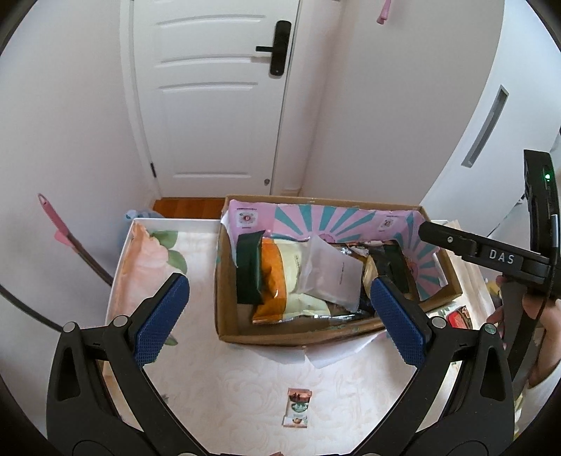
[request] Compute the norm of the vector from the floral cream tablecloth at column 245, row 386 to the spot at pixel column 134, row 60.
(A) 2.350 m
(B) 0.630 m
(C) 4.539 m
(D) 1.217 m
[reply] (D)
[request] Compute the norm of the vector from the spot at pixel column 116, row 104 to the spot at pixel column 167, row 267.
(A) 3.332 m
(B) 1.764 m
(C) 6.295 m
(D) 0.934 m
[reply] (D)
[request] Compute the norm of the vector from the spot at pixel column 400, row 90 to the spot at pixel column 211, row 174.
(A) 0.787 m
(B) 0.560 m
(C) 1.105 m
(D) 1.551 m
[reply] (C)
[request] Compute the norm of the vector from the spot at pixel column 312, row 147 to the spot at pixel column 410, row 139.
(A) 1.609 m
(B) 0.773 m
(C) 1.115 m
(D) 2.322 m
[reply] (B)
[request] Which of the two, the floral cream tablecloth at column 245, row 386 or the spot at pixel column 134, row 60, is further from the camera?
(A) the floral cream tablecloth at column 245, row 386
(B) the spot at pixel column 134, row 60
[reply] (B)
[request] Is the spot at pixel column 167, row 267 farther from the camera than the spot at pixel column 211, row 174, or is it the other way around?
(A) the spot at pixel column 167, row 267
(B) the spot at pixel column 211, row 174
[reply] (B)
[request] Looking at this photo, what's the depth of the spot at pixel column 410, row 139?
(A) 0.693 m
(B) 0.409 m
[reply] (B)
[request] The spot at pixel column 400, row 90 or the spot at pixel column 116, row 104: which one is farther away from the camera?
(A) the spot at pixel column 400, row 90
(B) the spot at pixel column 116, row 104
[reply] (B)
